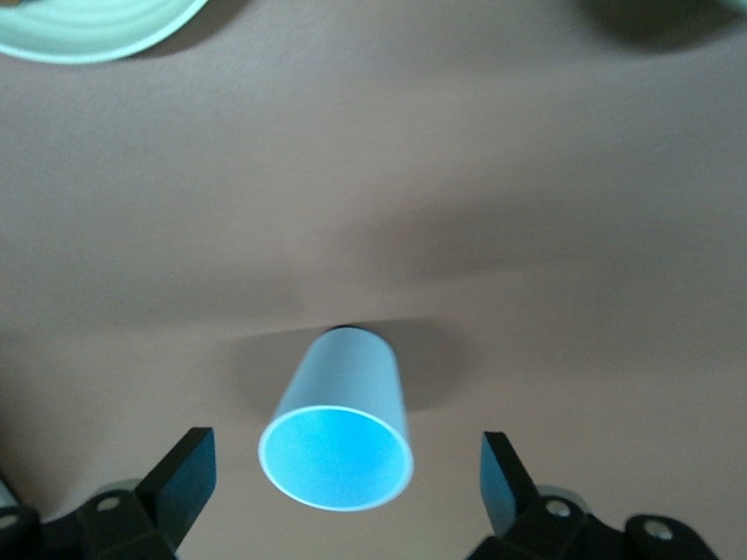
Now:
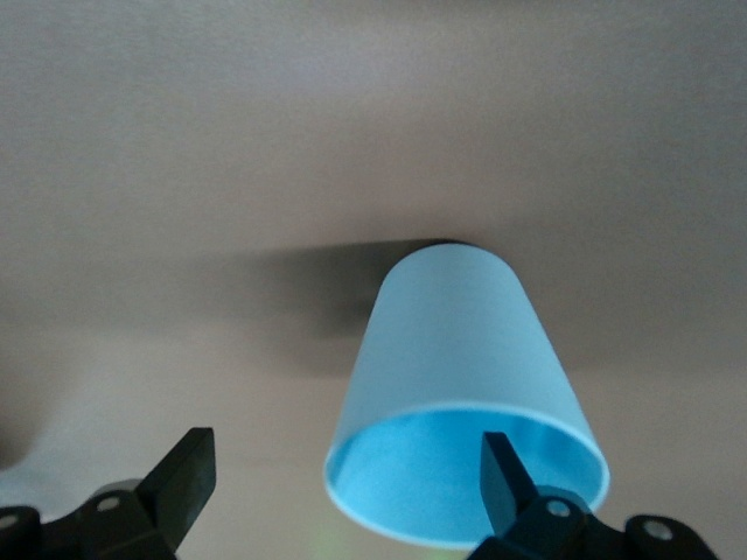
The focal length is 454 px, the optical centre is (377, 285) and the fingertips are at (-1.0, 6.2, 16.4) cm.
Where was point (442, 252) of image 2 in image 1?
[343, 332]
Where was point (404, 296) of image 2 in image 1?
[314, 359]
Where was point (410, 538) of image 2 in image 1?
[313, 502]
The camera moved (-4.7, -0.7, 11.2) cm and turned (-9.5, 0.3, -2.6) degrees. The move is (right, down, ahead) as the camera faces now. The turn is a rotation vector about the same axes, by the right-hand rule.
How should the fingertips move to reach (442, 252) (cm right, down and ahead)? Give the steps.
Same point in image 1: (343, 332)
Lens distortion: small
With the camera's turn undone = (343, 332) rotated by (9.5, -0.3, 2.6) degrees = (340, 255)
Parallax in x = 340 − 442 = -102 px
Pixels from centre = 340 − 377 = -37 px
Depth = (focal length × move right − pixels from centre × move ahead) ÷ parallax = (454 × (-4.7) − (-37) × 11.2) ÷ (-102) = (-2133.8 − (-414.4)) ÷ (-102) = -1719.4 ÷ (-102) = 16.9 cm
Right of the camera = (x − centre x) × depth ÷ focal length = (442 − 377) × 16.9 ÷ 454 = 2.4 cm
Down from the camera = (y − centre y) × depth ÷ focal length = (252 − 285) × 16.9 ÷ 454 = -1.2 cm
Offset = (right, down, depth) − fingertips = (2.4, -1.2, 16.9) − (-1.0, 6.2, 16.4) = (3.4, -7.4, 0.5) cm
Would the fingertips close on that exact spot? no
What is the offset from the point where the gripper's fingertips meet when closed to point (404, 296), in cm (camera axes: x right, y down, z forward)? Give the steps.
Same point in image 1: (314, 359)
Lens distortion: small
With the camera's turn undone = (314, 359) rotated by (9.5, -0.3, 2.6) degrees = (311, 280)
Parallax in x = 311 − 404 = -93 px
Pixels from centre = 311 − 377 = -66 px
Depth = (focal length × move right − pixels from centre × move ahead) ÷ parallax = (454 × (-4.7) − (-66) × 11.2) ÷ (-93) = (-2133.8 − (-739.2)) ÷ (-93) = -1394.6 ÷ (-93) = 15.0 cm
Right of the camera = (x − centre x) × depth ÷ focal length = (404 − 377) × 15.0 ÷ 454 = 0.9 cm
Down from the camera = (y − centre y) × depth ÷ focal length = (296 − 285) × 15.0 ÷ 454 = 0.4 cm
Offset = (right, down, depth) − fingertips = (0.9, 0.4, 15.0) − (-1.0, 6.2, 16.4) = (1.9, -5.8, -1.4) cm
Would the fingertips close on that exact spot? no
